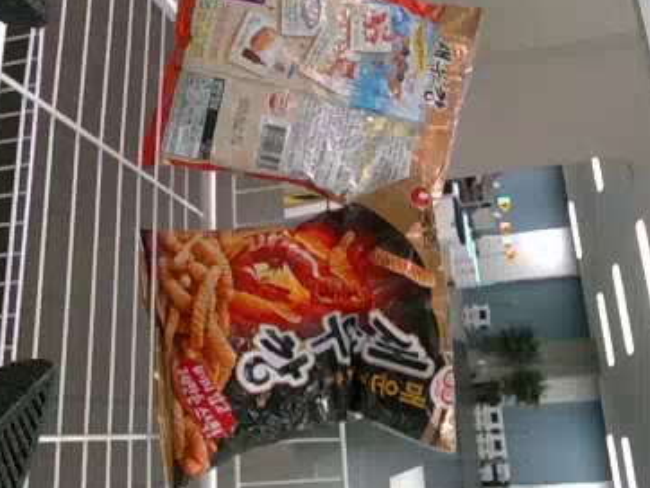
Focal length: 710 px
Depth of point column 444, row 97 from the viewer (cm)? Roughly is fine.
50

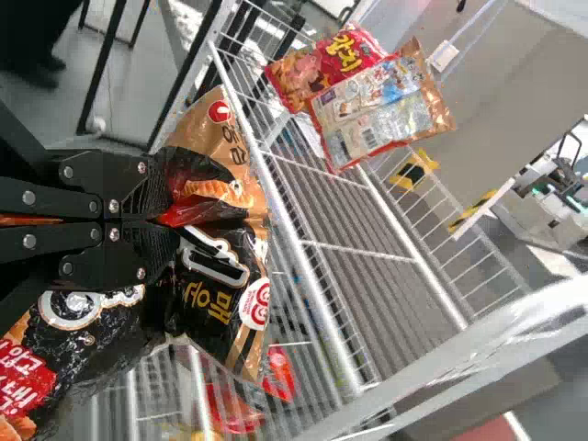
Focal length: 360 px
Depth of point column 27, row 119 from the viewer (cm)? Roughly is fine.
158

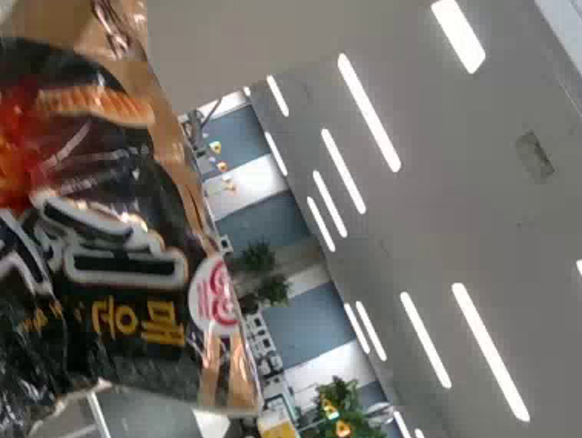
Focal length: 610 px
Depth of point column 277, row 62 from the viewer (cm)? Roughly is fine.
202

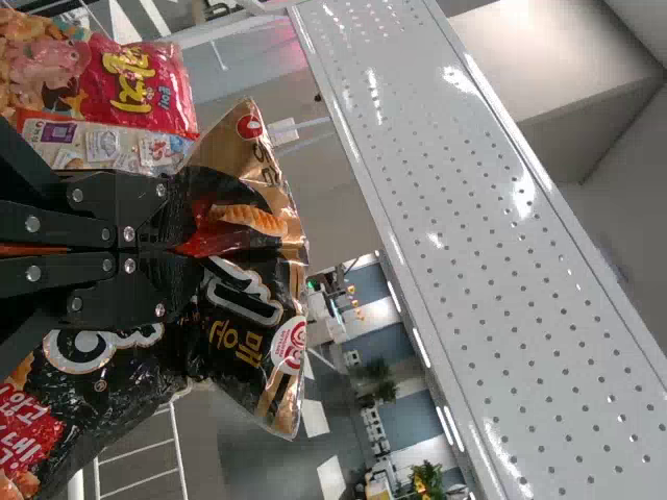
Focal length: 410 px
Depth of point column 461, row 176 from the viewer (cm)? Roughly is fine.
44

